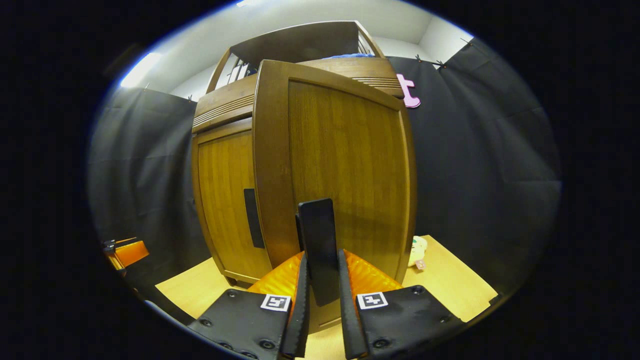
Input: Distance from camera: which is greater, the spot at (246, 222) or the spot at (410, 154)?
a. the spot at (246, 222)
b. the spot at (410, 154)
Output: a
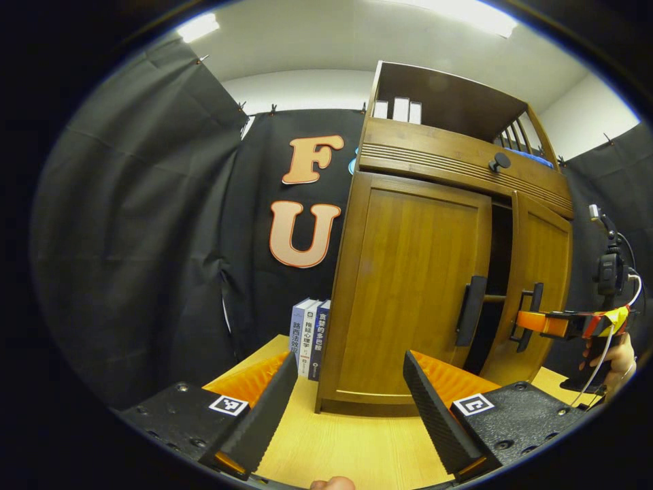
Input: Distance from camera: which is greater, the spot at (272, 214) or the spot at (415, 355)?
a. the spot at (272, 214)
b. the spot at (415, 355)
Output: a
